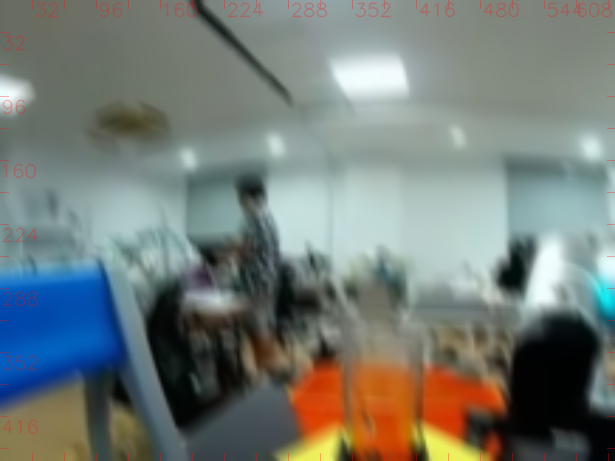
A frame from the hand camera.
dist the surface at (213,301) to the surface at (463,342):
2.85 metres
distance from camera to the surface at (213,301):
2.17 metres
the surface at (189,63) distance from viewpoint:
2.76 metres
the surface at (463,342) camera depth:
3.65 metres
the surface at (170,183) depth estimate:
6.31 metres
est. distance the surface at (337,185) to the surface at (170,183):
3.03 metres
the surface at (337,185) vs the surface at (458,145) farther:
the surface at (337,185)
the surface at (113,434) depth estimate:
1.80 metres
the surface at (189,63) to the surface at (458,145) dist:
3.56 metres
